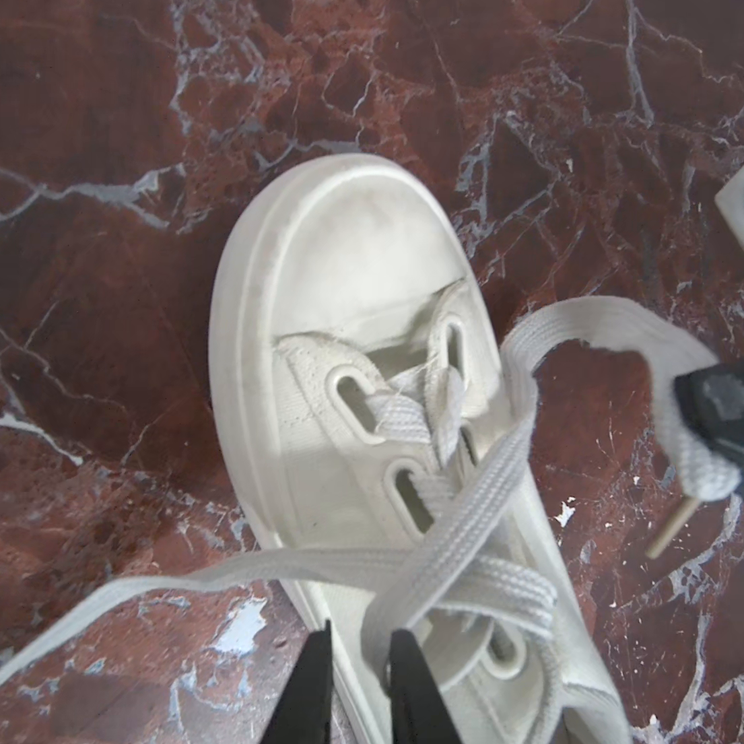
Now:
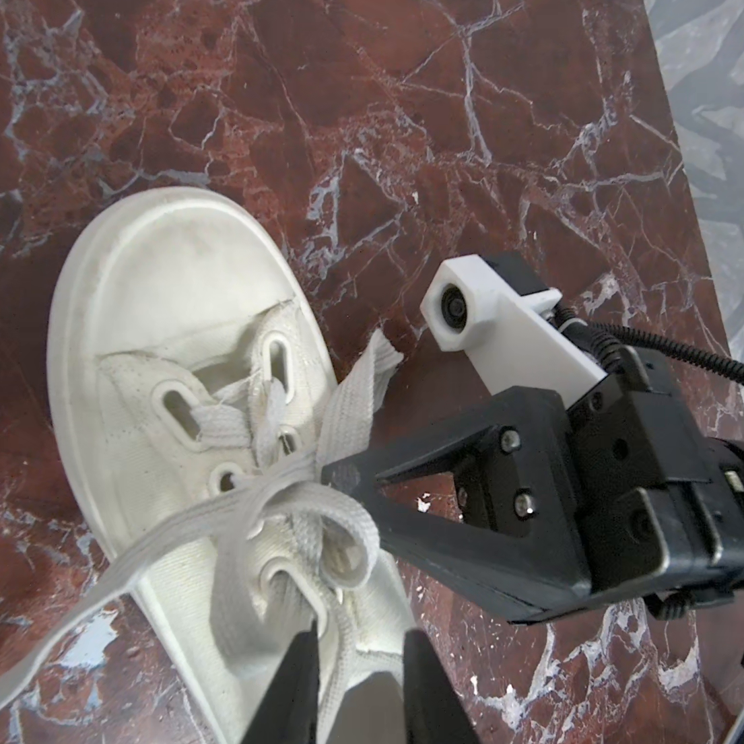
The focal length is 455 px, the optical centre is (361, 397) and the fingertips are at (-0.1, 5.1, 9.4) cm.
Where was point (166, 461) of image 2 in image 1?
[340, 453]
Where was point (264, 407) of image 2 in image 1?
[443, 398]
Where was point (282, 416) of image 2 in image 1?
[461, 408]
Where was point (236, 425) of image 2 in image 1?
[416, 419]
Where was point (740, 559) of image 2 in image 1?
out of view
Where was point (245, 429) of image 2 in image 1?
[424, 423]
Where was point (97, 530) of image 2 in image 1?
[259, 518]
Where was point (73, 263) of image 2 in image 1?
[244, 238]
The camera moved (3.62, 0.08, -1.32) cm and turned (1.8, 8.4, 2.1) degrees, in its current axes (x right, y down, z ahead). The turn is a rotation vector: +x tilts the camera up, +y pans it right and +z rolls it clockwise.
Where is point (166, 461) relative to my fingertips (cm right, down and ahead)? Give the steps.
In image 1: (340, 453)
Lens distortion: small
Without the rotation = (340, 453) rotated by (-1.8, -8.4, -2.1) degrees = (274, 471)
Disparity in x = 274 - 166 = 108 px
Pixels from centre = 274 - 361 = -87 px
Depth = (focal length × move right - pixels from centre × move ahead) / disparity = (455 × 3.62 - (-87) × (-1.32)) / 108 = (1647.1 - 114.84) / 108 = 1532.26 / 108 = 14.2 cm
Right of the camera = (x - centre x) × depth / focal length = (166 - 361) × 14.2 / 455 = -6.1 cm
Down from the camera = (y - centre y) × depth / focal length = (461 - 397) × 14.2 / 455 = 2.0 cm
From the fingertips = (right, down, depth) - fingertips = (-6.1, 2.0, 14.2) - (-0.1, 5.1, 9.4) = (-6.0, -3.1, 4.8) cm
Between the fingers? no
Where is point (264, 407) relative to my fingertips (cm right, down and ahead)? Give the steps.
In image 1: (443, 398)
Lens distortion: small
Without the rotation = (443, 398) rotated by (-1.8, -8.4, -2.1) degrees = (376, 410)
Disparity in x = 376 - 264 = 112 px
Pixels from centre = 376 - 361 = 15 px
Depth = (focal length × move right - pixels from centre × move ahead) / disparity = (455 × 3.62 - 15 × (-1.32)) / 112 = (1647.1 - (-19.8)) / 112 = 1666.9 / 112 = 14.9 cm
Right of the camera = (x - centre x) × depth / focal length = (264 - 361) × 14.9 / 455 = -3.2 cm
Down from the camera = (y - centre y) × depth / focal length = (407 - 397) × 14.9 / 455 = 0.3 cm
From the fingertips = (right, down, depth) - fingertips = (-3.2, 0.3, 14.9) - (-0.1, 5.1, 9.4) = (-3.1, -4.8, 5.5) cm
Between the fingers? no
